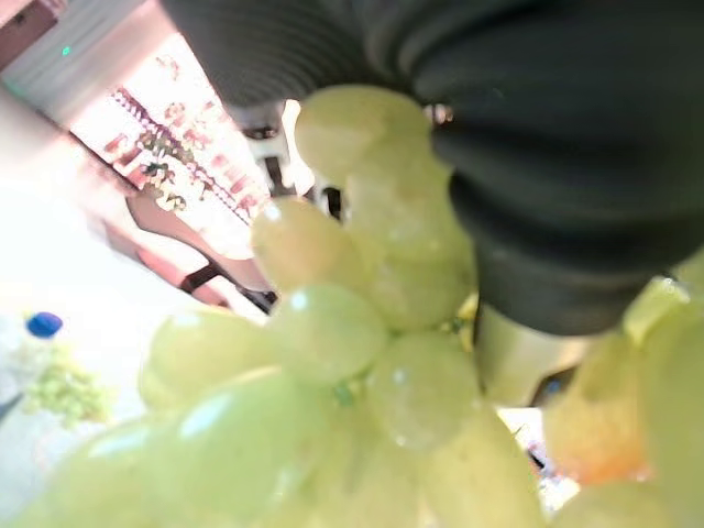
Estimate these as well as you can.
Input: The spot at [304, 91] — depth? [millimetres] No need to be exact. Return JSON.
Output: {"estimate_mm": 64}
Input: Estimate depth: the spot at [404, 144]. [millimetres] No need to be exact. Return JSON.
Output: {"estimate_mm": 58}
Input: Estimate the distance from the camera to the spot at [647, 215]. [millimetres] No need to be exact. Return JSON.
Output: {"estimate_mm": 38}
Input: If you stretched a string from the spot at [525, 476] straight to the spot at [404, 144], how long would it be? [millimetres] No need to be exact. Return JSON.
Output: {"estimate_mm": 62}
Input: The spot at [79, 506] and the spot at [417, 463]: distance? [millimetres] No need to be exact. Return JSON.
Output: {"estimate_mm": 56}
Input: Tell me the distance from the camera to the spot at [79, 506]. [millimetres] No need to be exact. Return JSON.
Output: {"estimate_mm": 54}
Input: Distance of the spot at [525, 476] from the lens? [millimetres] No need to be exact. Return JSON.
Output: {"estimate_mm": 61}
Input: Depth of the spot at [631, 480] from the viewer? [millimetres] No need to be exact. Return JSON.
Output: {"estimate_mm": 60}
